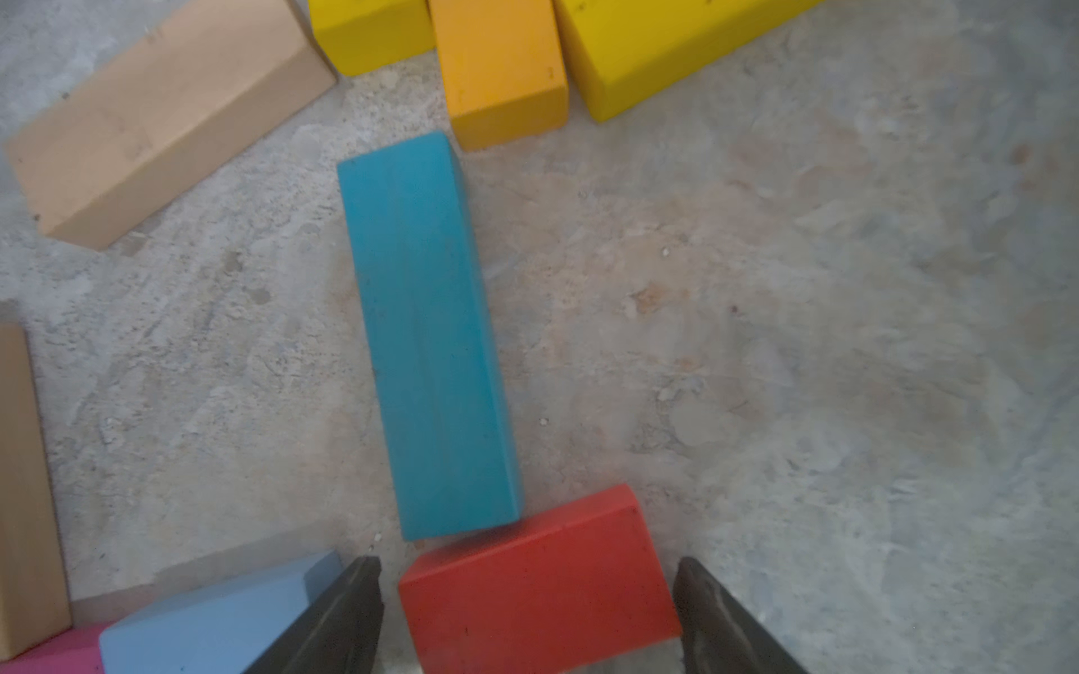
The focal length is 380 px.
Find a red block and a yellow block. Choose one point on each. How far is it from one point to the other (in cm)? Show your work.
Red block: at (545, 595), depth ≈ 8.4 cm
Yellow block: at (500, 54), depth ≈ 8.9 cm
Gap across the image ≈ 11.7 cm
Depth gap = 8.9 - 8.4 = 0.5 cm
Total distance = √(gap across the image² + depth gap²) = √(11.7² + 0.5²) = 11.7 cm
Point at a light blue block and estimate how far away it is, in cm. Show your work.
Position in the image: (455, 471)
Opposite edges: (369, 346), (490, 324)
Size in the image = √((490 - 369)² + (346 - 324)²) = 123 px
True size ≈ 3.0 cm
Distance from the camera = focal length · true size / size in the image = 380 · 3.0 / 123 = 9.3 cm
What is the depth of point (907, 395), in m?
0.093
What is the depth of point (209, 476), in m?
0.112
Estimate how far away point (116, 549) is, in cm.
11.5
